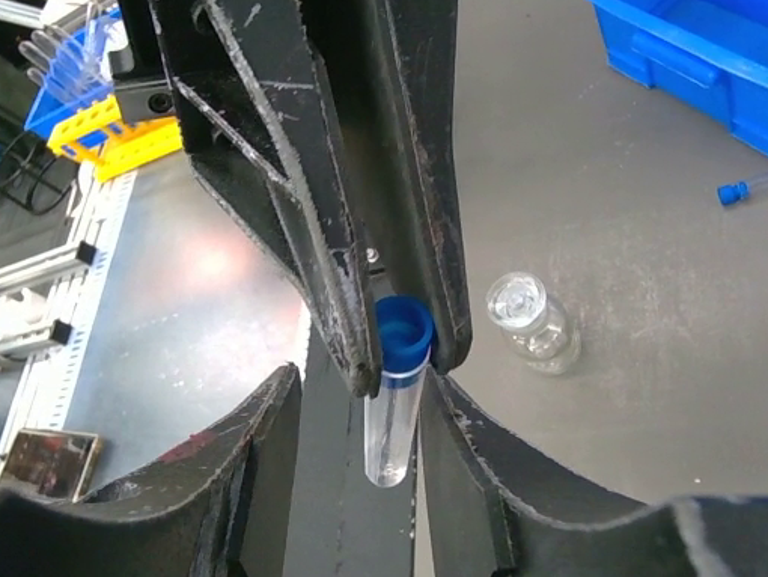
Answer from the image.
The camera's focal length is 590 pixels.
larger camera distance the blue bin at (731, 21) or the blue cap at (407, 327) = the blue bin
the blue cap at (407, 327) real-world length = 1.4 cm
direct distance the blue cap at (407, 327)–the blue bin at (731, 21) = 50.8 cm
